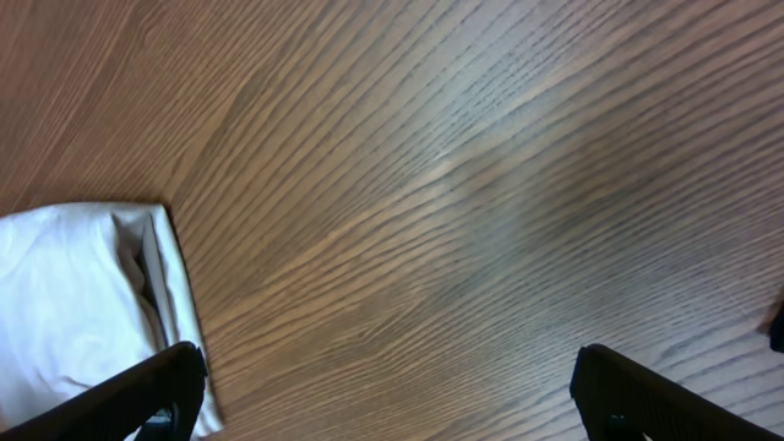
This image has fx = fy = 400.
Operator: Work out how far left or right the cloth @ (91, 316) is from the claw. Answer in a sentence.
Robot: With respect to the gripper tips, the lateral displacement of the cloth @ (91, 316) is 10.2 inches to the left.
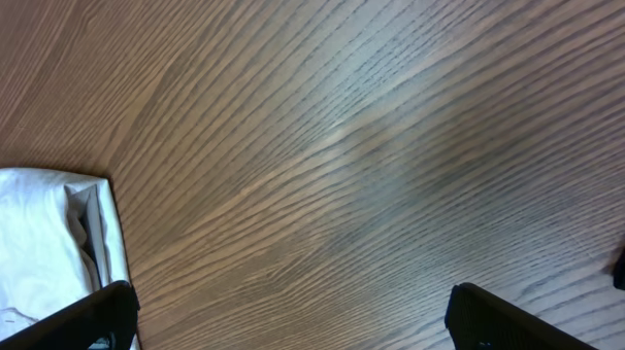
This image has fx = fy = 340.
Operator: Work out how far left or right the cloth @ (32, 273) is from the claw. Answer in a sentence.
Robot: With respect to the gripper tips, the lateral displacement of the cloth @ (32, 273) is 11.6 inches to the left.
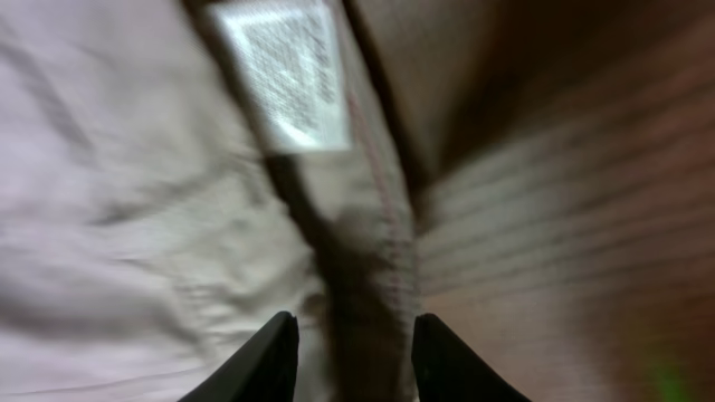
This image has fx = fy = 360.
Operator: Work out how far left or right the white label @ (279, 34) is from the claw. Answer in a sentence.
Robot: With respect to the gripper tips, the lateral displacement of the white label @ (279, 34) is 0.8 inches to the left.
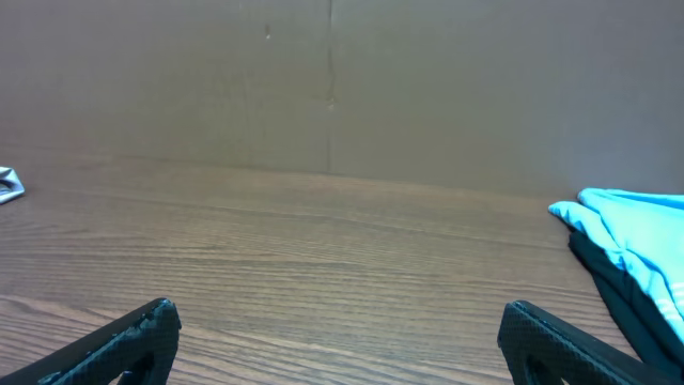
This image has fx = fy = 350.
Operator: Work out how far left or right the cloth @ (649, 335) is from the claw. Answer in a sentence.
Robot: With respect to the gripper tips, the lateral displacement of the cloth @ (649, 335) is 11.4 inches to the right.
